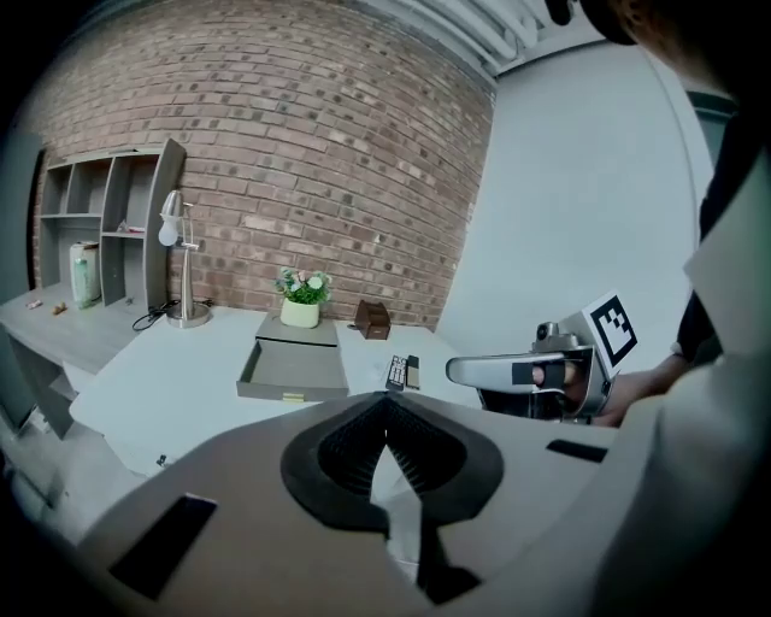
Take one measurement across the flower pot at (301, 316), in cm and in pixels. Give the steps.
Actual span ≈ 12.0 cm
Opposite edges: (281, 311), (318, 317)
Span in pixels = sqrt((318 - 281)^2 + (317 - 311)^2) = 37 px
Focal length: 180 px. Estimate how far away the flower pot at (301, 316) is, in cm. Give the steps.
Distance from the camera = focal length * actual span / span in pixels = 180 * 12.0 / 37 = 58.4 cm
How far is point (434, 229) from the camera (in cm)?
88.2
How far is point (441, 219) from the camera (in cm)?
88.1
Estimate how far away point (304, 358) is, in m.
0.470
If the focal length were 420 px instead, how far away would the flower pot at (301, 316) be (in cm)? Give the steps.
Distance from the camera = focal length * actual span / span in pixels = 420 * 12.0 / 37 = 136.2 cm
